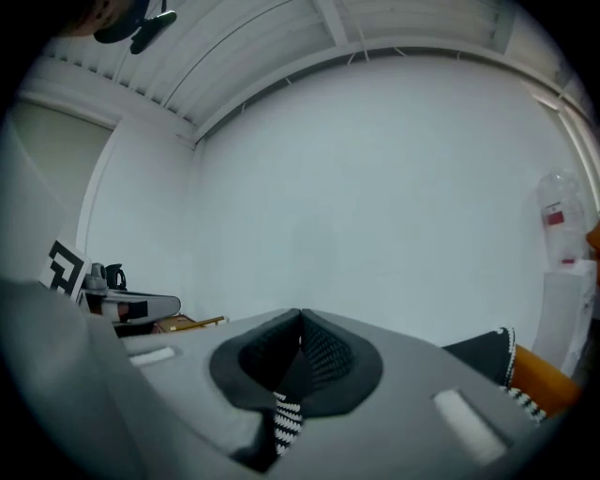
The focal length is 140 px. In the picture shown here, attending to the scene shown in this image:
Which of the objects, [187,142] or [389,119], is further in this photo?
[187,142]

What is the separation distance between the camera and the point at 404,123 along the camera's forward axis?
477 mm

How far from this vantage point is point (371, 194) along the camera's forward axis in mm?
503

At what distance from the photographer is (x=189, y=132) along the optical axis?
1158mm

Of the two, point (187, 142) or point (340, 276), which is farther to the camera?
point (187, 142)

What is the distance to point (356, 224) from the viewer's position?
509 mm

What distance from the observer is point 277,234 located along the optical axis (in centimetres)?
62.2

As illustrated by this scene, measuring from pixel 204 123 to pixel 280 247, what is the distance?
1681 millimetres

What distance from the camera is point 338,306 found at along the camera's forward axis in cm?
48.6

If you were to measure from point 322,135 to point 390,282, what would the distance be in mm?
734

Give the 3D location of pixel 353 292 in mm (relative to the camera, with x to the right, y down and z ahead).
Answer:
(192, 189, 476)

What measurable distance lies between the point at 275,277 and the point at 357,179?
54.0 centimetres

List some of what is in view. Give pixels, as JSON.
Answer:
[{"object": "striped throw", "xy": [284, 421]}]

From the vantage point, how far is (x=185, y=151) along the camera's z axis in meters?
1.163

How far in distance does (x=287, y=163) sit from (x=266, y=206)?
246 millimetres

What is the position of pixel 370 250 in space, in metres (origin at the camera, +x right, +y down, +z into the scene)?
(0.253, 0.040, 0.478)

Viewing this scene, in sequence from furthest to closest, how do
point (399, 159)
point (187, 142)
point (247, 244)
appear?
1. point (187, 142)
2. point (247, 244)
3. point (399, 159)

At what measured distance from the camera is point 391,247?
45.3cm
